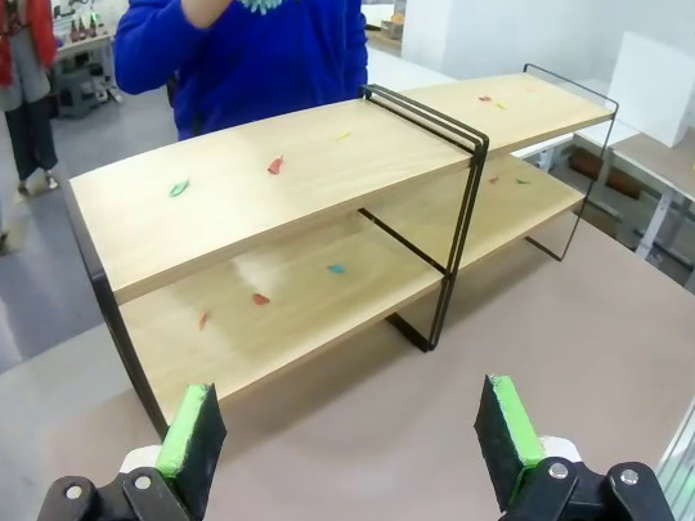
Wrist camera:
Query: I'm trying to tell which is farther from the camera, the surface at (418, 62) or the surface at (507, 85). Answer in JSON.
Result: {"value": "surface at (418, 62)"}
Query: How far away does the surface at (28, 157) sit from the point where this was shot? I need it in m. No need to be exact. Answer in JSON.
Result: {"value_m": 2.2}
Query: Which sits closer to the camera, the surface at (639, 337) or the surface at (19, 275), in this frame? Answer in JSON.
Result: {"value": "surface at (639, 337)"}
